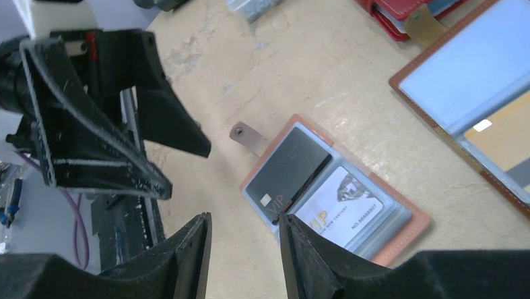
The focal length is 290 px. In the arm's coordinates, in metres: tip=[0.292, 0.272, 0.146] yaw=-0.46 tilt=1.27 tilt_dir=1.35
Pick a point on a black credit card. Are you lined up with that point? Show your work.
Black credit card: pixel (297, 162)
Spot straight below the gripper: (342, 232)
Error right in the picture ≈ -0.033 m
Error up in the picture ≈ 0.066 m
Picture right, in the arm's axes = (cos(yaw), sin(yaw)) = (cos(-0.46), sin(-0.46)) = (0.896, -0.444)
Picture up, in the arm's axes = (-sin(yaw), cos(yaw)) = (0.444, 0.896)
Move = error right × picture right + error up × picture up = -0.033 × (0.896, -0.444) + 0.066 × (0.444, 0.896) = (0.000, 0.074) m
Goal = tip + move = (0.292, 0.272) + (0.000, 0.074) = (0.292, 0.346) m
Length of the move = √(0.000² + 0.074²) = 0.074 m
Lined up (within 0.02 m)? 0.074 ≥ 0.02, so no
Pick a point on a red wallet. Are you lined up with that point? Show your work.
Red wallet: pixel (390, 4)
Spot straight below the gripper: (342, 232)
Error right in the picture ≈ 0.076 m
Error up in the picture ≈ 0.178 m
Picture right, in the arm's axes = (cos(yaw), sin(yaw)) = (cos(-0.46), sin(-0.46)) = (0.896, -0.444)
Picture up, in the arm's axes = (-sin(yaw), cos(yaw)) = (0.444, 0.896)
Move = error right × picture right + error up × picture up = 0.076 × (0.896, -0.444) + 0.178 × (0.444, 0.896) = (0.147, 0.126) m
Goal = tip + move = (0.292, 0.272) + (0.147, 0.126) = (0.439, 0.398) m
Length of the move = √(0.147² + 0.126²) = 0.194 m
Lined up (within 0.02 m)? 0.194 ≥ 0.02, so no
